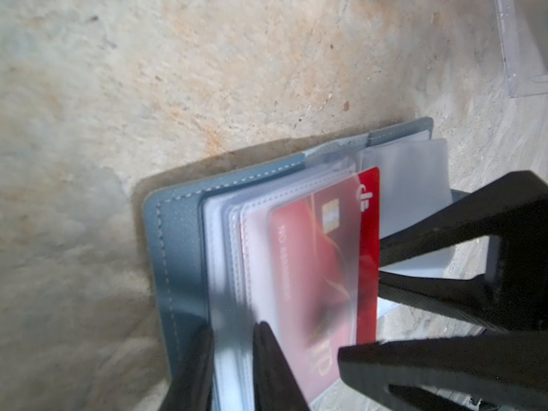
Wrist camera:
<question>What's the approach distance from the fingertips to the red plastic VIP card at (x=315, y=227) in cm? Use a full sentence.</question>
<answer>Depth-wise, along the approach, the red plastic VIP card at (x=315, y=227) lies in front of the fingers by 2.2cm.</answer>
<question>Relative to my fingertips, how far to the side is the red plastic VIP card at (x=315, y=227) in cm? Use a full sentence.</question>
<answer>The lateral move that lines the hand up with the red plastic VIP card at (x=315, y=227) is 3.0cm right.</answer>
